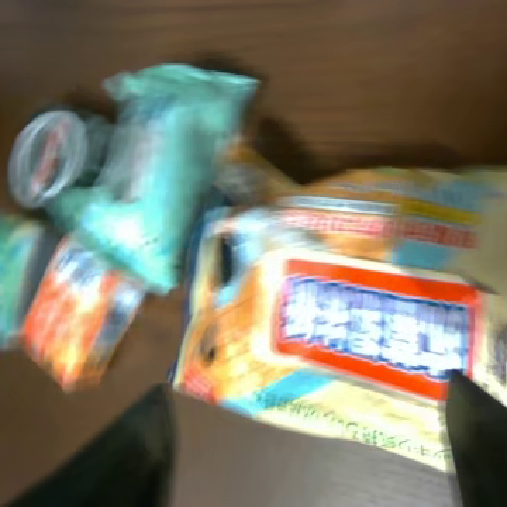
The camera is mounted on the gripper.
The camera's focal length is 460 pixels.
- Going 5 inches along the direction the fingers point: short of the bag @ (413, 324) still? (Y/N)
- N
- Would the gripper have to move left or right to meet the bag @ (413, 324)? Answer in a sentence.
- Pretty sure it's right.
